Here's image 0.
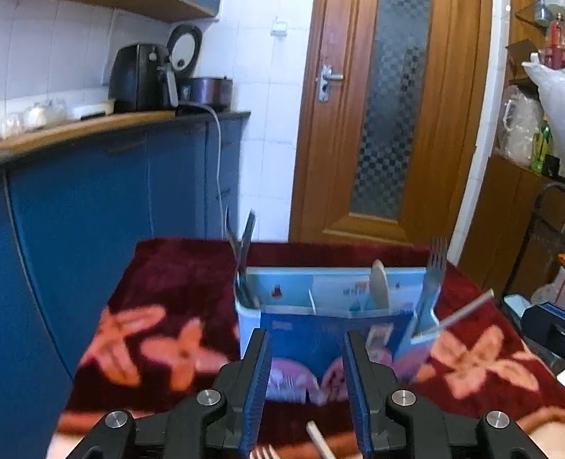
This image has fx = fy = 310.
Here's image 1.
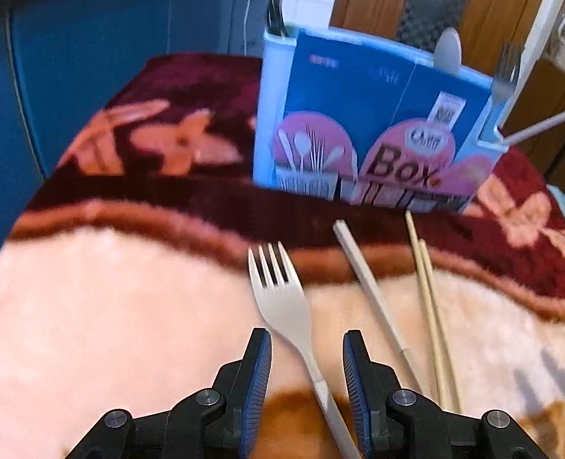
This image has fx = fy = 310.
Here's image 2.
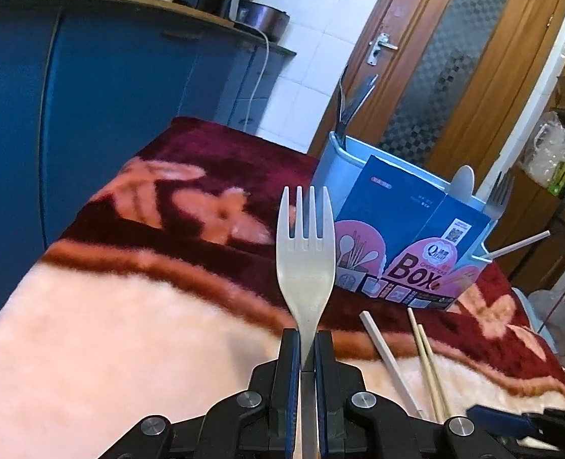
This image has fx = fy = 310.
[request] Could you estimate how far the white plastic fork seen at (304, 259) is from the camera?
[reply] 12.9 cm
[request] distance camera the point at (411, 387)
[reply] 18.3 cm
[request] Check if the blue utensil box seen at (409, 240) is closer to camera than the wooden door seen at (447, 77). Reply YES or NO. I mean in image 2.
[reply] YES
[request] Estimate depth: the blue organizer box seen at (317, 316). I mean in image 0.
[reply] 21.5 cm
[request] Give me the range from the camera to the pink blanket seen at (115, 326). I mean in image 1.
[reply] 13.7 cm
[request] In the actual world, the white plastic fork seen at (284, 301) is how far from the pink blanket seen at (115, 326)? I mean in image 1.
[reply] 9.0 cm
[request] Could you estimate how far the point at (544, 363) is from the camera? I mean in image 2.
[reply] 25.7 cm
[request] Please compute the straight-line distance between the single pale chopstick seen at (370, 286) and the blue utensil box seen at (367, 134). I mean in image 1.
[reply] 8.9 cm
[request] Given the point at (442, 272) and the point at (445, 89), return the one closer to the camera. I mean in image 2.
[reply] the point at (442, 272)
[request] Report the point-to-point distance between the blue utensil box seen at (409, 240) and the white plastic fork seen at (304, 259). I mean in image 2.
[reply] 12.9 cm
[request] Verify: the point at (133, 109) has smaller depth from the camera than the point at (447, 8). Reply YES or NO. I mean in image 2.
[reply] YES
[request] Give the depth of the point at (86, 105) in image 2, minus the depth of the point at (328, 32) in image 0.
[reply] -73.5 cm
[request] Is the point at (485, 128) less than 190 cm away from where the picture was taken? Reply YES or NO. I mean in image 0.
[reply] YES
